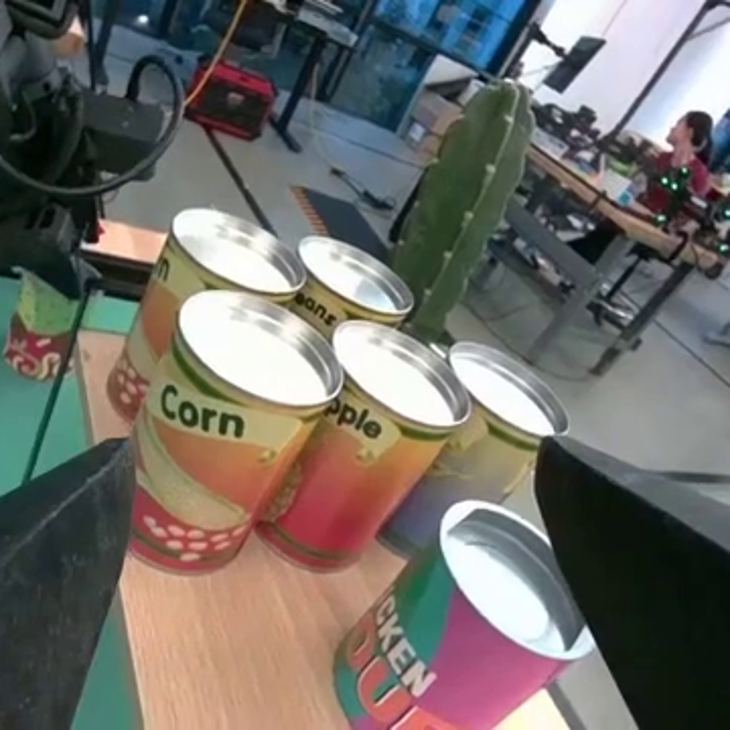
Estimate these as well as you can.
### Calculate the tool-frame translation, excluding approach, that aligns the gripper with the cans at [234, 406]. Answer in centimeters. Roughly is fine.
3 centimeters to the left / 4 centimeters down

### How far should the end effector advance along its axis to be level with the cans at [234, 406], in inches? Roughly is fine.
4 inches

